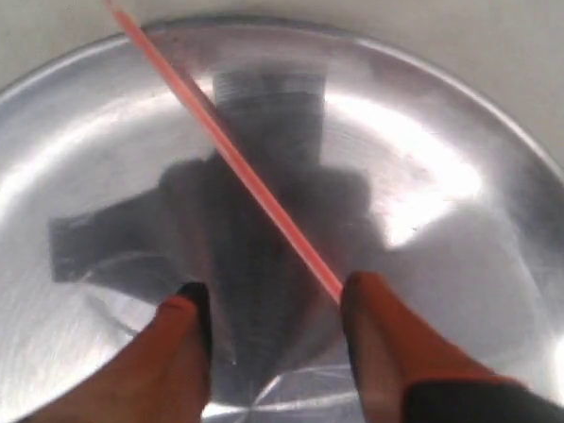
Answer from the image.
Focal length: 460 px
| greater camera distance (point (396, 373), point (415, 192)) | Point (415, 192). |
| depth to point (417, 124) | 15.4 cm. |
| direct distance point (396, 373)–point (417, 124) | 9.6 cm. |
| range to point (162, 74) | 14.7 cm. |
| camera range to point (422, 144) | 15.5 cm. |
| point (513, 99) depth value | 16.4 cm. |
